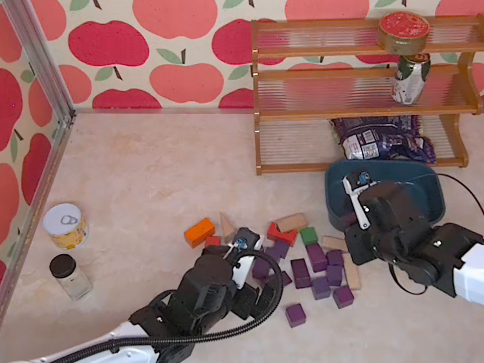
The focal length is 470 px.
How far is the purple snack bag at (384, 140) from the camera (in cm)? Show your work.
Endpoints: (340, 140), (428, 140)
Actual size ≈ 20.2 cm
Apparent size = 428 - 340 = 88 px
Depth = focal length · actual size / apparent size = 470 · 20.2 / 88 = 107.9 cm
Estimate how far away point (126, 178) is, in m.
1.107
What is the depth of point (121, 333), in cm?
58.5
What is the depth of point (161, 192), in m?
1.077
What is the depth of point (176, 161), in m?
1.131
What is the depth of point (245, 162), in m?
1.128
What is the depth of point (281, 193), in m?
1.089
